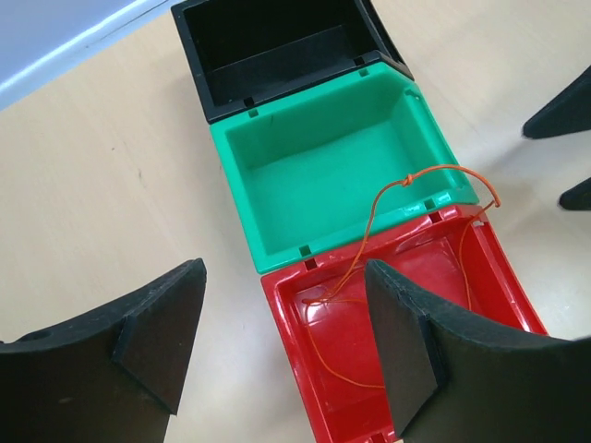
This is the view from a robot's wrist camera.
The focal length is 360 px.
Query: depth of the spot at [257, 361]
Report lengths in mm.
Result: About 297 mm
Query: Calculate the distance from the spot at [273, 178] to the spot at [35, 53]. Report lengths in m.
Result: About 0.308 m
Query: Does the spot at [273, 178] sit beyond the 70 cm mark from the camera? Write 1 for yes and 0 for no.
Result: 0
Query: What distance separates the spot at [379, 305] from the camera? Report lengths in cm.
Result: About 12.9 cm
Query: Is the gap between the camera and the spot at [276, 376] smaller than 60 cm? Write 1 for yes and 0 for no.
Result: 1
